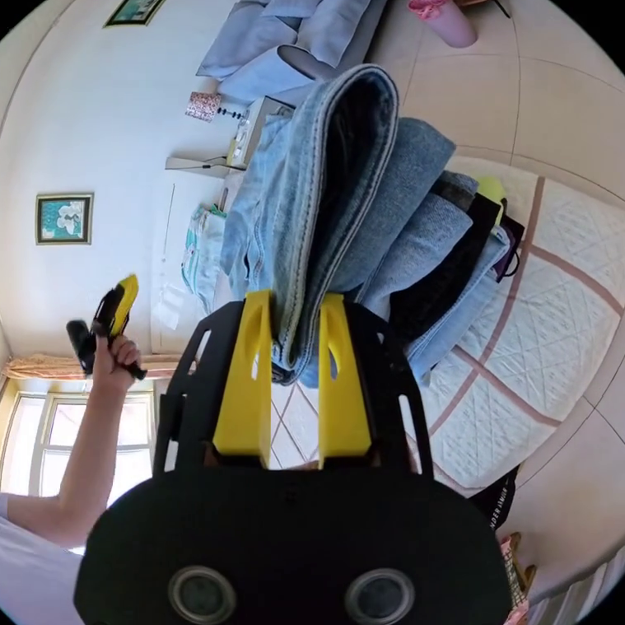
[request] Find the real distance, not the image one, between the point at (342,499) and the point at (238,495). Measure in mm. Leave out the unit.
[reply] 24
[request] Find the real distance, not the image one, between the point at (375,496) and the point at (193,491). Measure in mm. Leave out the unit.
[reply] 44
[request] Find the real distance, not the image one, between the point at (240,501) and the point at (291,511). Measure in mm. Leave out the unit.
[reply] 12
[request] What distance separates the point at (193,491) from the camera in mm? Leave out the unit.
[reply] 40
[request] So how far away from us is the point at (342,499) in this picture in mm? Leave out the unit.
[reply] 43
